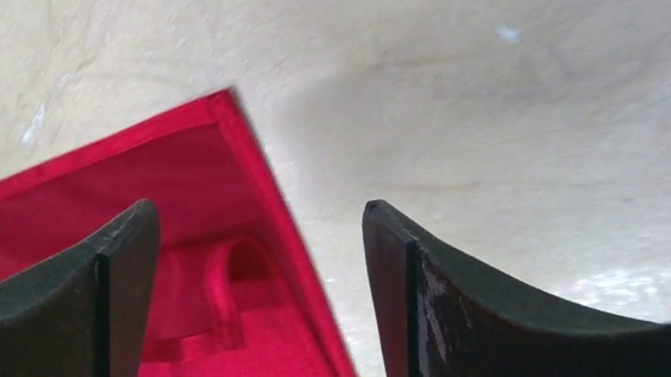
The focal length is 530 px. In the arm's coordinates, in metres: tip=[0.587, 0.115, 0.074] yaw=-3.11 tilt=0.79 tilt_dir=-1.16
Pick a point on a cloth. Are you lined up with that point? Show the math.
Cloth: pixel (247, 376)
Going straight down, the gripper lands at: (311, 173)
Error right in the picture ≈ -0.028 m
Error up in the picture ≈ -0.091 m
Picture right, in the arm's axes = (cos(yaw), sin(yaw)) = (cos(-3.11), sin(-3.11)) = (-1.000, -0.032)
Picture up, in the arm's axes = (-sin(yaw), cos(yaw)) = (0.032, -1.000)
Move = error right × picture right + error up × picture up = -0.028 × (-1.000, -0.032) + (-0.091) × (0.032, -1.000) = (0.025, 0.092) m
New position = tip + move = (0.587, 0.115) + (0.025, 0.092) = (0.612, 0.207) m
Distance to move = √(0.025² + 0.092²) = 0.095 m
Lined up (within 0.02 m)? 0.095 ≥ 0.02, so no
